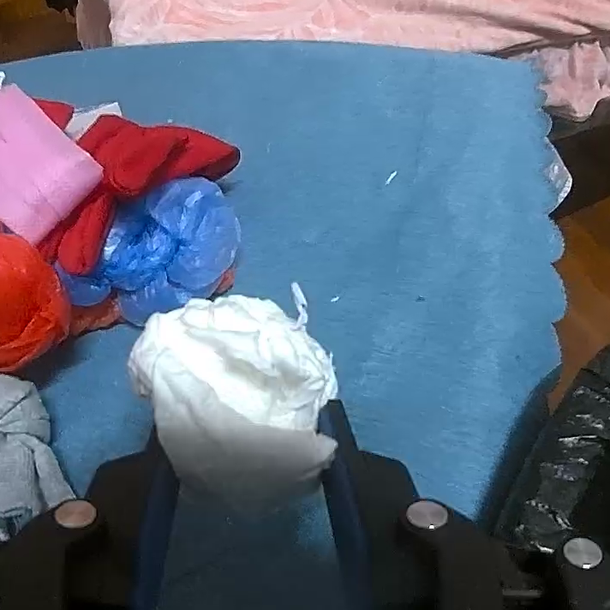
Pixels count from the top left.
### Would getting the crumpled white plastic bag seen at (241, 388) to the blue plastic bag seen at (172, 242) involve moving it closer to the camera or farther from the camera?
Farther

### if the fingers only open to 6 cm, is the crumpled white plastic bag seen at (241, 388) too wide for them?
No

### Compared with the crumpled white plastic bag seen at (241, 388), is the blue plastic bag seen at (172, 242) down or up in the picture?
Up

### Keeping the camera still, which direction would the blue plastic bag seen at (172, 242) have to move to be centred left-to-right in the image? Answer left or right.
Right

